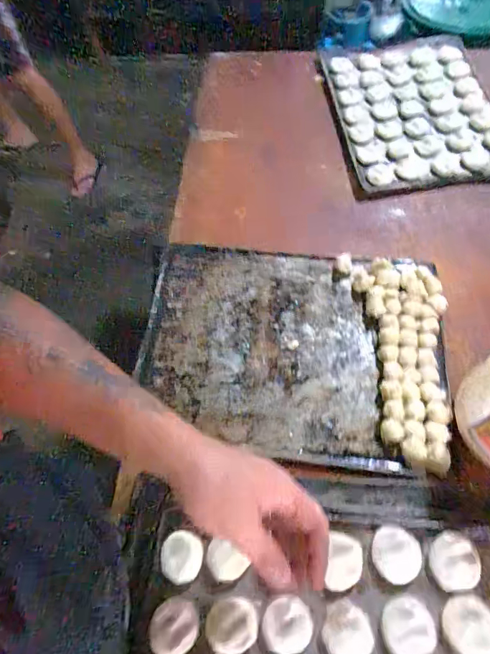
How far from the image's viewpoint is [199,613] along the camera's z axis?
1.464ft

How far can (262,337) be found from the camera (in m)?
0.642

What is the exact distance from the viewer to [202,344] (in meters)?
0.635

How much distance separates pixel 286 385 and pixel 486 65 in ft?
2.816

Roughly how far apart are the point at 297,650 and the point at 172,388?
325mm

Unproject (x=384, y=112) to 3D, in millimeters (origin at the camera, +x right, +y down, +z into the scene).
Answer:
(295, -455, 854)

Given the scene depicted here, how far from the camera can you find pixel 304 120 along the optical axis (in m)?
0.931

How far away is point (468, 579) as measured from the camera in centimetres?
44.1

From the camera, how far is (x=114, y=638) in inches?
16.79

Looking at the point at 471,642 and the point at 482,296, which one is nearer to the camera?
the point at 471,642

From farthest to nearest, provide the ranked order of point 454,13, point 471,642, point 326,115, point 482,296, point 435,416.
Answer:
1. point 454,13
2. point 326,115
3. point 482,296
4. point 435,416
5. point 471,642

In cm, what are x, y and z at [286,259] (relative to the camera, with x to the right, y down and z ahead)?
(7.1, -11.6, 70.2)

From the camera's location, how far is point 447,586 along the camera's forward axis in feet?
1.444

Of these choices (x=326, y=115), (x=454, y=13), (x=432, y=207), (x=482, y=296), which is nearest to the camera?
(x=482, y=296)

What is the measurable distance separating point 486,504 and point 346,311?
0.300 m

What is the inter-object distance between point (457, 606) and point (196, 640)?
261mm

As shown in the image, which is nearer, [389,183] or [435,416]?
[435,416]

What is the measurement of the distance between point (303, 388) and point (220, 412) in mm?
121

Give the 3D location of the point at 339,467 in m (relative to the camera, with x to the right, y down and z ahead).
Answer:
(0.121, 0.178, 0.543)

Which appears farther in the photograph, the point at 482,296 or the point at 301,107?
the point at 301,107

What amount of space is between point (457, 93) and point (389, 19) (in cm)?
125.7

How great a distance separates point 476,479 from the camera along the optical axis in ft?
1.642

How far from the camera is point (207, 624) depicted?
0.442m
